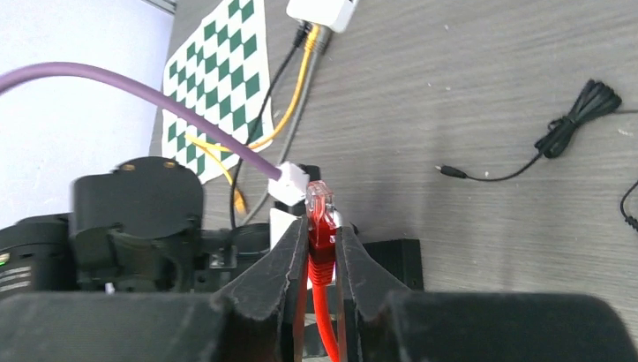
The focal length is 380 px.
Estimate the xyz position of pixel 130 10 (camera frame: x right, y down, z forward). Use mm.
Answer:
(-420, -380, 862)

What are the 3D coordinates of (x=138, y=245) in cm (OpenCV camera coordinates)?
(-9.6, 3.5, 20.5)

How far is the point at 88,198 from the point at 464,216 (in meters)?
0.27

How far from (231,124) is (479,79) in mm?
394

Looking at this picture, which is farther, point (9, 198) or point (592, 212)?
point (9, 198)

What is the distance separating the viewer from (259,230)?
292 millimetres

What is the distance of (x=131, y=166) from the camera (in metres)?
0.22

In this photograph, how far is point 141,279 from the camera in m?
0.24

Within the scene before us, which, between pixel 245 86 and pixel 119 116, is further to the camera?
pixel 119 116

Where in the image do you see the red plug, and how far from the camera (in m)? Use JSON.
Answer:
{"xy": [319, 211], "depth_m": 0.137}

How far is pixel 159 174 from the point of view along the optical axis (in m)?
0.22

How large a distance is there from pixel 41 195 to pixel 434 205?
0.76 meters

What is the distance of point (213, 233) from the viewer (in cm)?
28.1

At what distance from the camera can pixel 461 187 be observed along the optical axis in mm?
326

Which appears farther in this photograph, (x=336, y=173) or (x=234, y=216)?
(x=234, y=216)

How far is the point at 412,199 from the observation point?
358mm

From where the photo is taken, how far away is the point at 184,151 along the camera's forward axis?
70.6 centimetres

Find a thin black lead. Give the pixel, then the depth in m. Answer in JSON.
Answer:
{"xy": [572, 124], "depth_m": 0.270}

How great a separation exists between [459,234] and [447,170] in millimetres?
56
